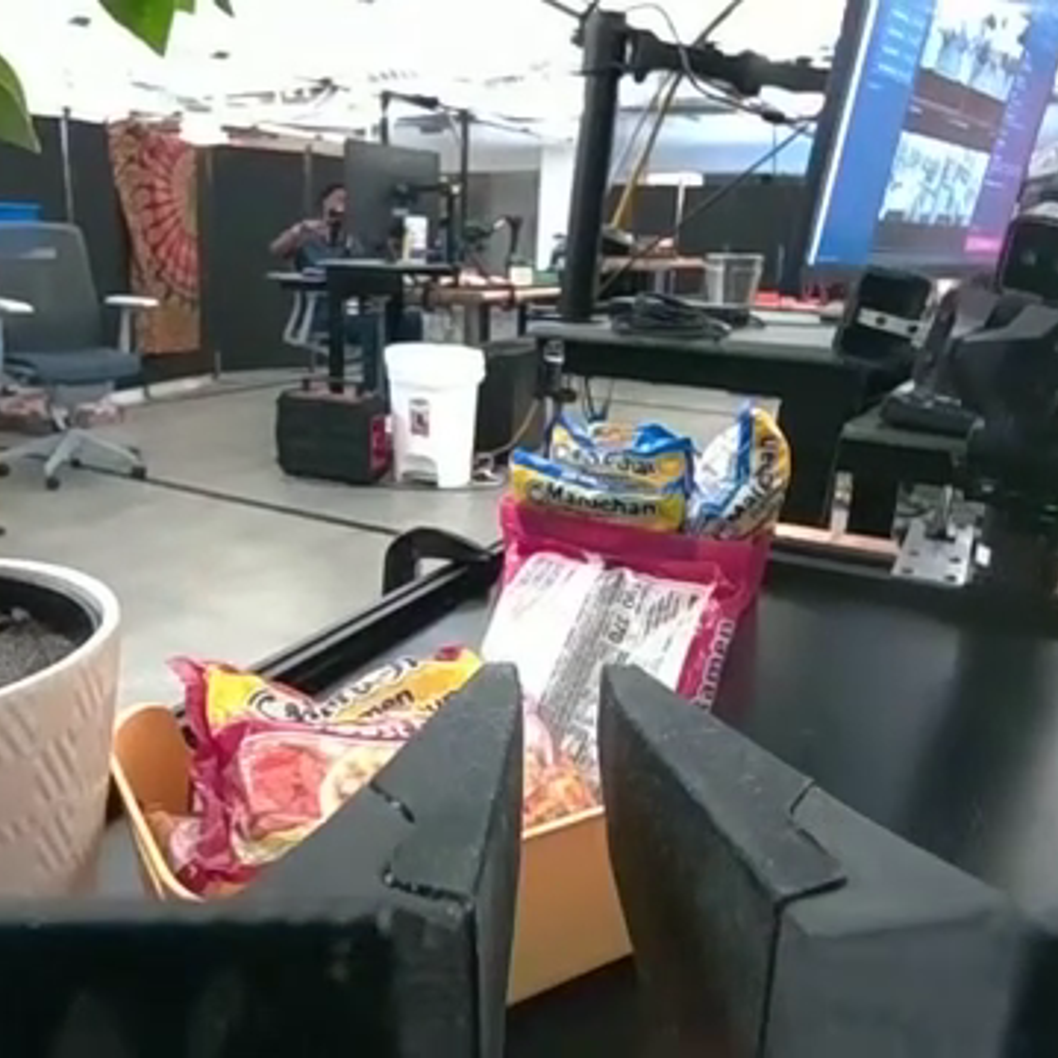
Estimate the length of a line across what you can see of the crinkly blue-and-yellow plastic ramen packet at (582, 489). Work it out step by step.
True size ≈ 12.3 cm
Edge pixels: (511, 477), (684, 508)
Size in the image = sqrt((684 - 511)^2 + (508 - 477)^2) = 176 px
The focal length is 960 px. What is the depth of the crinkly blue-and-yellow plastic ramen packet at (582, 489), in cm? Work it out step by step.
Depth = focal length * true size / size in the image = 960 * 12.3 / 176 = 67.1 cm
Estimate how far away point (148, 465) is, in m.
4.594
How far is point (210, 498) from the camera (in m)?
4.090
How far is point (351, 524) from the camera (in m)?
3.769
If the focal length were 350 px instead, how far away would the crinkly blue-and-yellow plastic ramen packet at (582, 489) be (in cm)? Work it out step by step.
Depth = focal length * true size / size in the image = 350 * 12.3 / 176 = 24.5 cm
